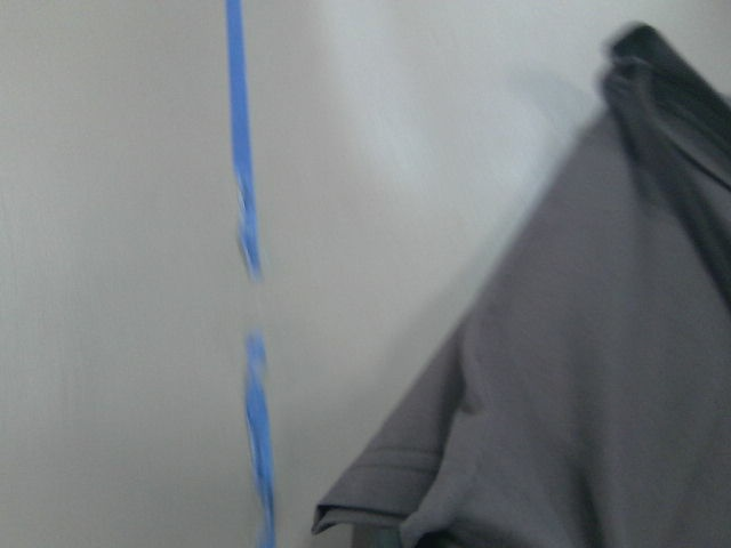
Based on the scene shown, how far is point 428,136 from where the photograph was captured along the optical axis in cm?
28.8

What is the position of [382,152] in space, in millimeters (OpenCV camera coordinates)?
(8, -66, 282)

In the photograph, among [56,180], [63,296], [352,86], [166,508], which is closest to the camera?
[166,508]

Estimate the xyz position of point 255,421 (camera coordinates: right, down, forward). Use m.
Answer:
(-0.046, 0.060, 0.221)

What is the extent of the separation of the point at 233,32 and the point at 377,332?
210 millimetres

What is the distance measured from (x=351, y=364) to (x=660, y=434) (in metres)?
0.14

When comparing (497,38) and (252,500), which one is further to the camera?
(497,38)

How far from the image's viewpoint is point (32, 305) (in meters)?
0.24

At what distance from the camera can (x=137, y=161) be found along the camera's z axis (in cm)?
27.8

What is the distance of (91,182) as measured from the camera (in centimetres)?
27.2

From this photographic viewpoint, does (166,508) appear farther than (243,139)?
No

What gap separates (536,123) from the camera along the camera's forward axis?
0.29 m

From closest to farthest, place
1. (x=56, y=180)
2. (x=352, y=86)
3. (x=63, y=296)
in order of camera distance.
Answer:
(x=63, y=296), (x=56, y=180), (x=352, y=86)

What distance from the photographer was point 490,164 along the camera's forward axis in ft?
0.92

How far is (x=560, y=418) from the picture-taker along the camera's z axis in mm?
233

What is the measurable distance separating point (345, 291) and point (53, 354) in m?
0.13

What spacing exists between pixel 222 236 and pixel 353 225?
0.06 metres

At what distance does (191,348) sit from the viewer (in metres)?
0.23

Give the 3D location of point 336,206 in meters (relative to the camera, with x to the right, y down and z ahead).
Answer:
(-0.015, -0.036, 0.267)

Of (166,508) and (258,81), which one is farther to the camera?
(258,81)

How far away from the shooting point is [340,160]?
28.0cm

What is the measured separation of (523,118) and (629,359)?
139 millimetres

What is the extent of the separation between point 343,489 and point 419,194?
0.479ft
